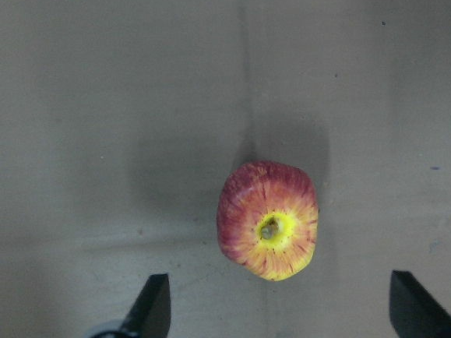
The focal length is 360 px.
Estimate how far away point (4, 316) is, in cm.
26.6
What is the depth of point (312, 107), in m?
0.256
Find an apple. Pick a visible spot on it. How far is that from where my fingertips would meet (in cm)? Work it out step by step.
Where the fingertips would meet: at (277, 282), depth ≈ 16.0 cm
Apple: at (267, 215), depth ≈ 20.4 cm
Ahead = object depth − fingertip depth = 20.4 − 16.0 = 4.4 cm
Right of the fingertips ≈ -0.2 cm
Down from the fingertips ≈ -2.2 cm
Distance = √(ahead² + right² + down²) = √(4.4² + (-0.2)² + (-2.2)²) = 4.9 cm
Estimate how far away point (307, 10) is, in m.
0.247
